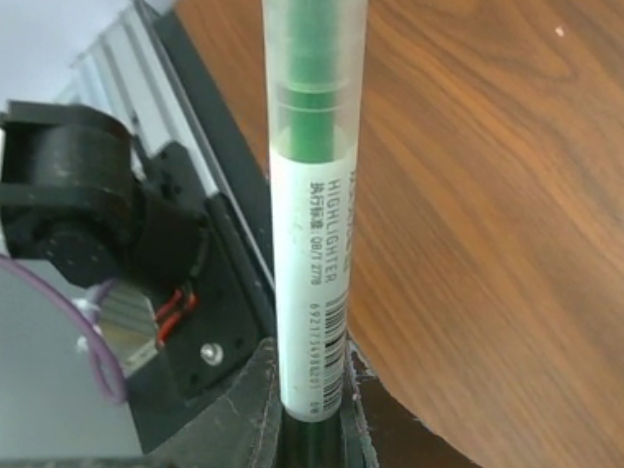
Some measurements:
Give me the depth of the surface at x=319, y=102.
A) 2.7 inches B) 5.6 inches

A

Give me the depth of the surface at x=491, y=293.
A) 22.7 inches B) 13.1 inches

B

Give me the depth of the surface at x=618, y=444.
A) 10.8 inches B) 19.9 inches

A

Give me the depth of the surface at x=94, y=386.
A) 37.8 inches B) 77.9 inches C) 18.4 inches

C

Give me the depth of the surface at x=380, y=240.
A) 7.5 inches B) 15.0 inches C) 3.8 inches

B

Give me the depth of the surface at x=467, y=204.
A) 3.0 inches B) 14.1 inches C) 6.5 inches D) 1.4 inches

B

